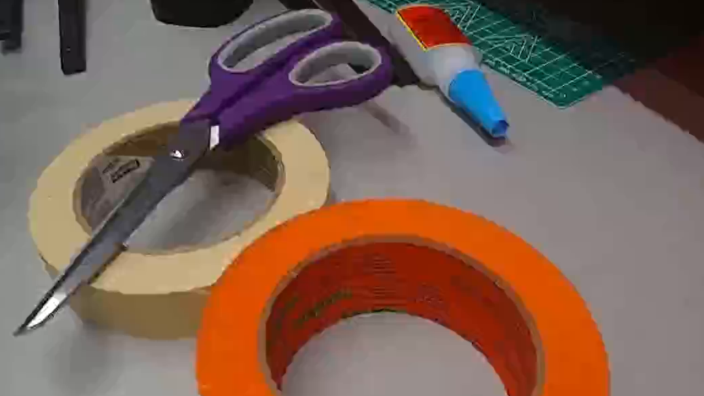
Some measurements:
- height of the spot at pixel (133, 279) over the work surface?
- It's 2.4 cm up.
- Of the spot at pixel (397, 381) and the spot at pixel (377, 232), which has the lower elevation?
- It's the spot at pixel (397, 381).
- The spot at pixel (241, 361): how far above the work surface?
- It's 3.7 cm up.
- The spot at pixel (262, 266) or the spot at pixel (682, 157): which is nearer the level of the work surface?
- The spot at pixel (682, 157) is lower.
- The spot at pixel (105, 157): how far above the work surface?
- It's 2.2 cm up.
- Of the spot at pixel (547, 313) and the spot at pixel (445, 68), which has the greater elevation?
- The spot at pixel (547, 313) is higher.
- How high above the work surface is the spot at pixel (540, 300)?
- Its height is 3.8 cm.
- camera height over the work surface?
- It's 18.4 cm up.
